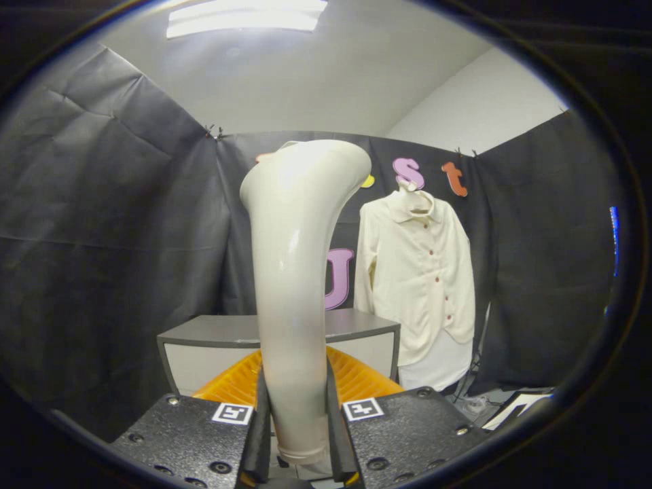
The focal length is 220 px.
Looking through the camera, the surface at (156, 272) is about 49 cm away.
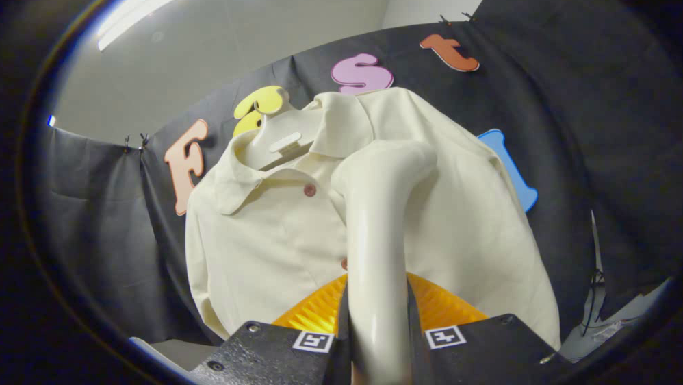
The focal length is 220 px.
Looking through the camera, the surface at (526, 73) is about 51 cm away.
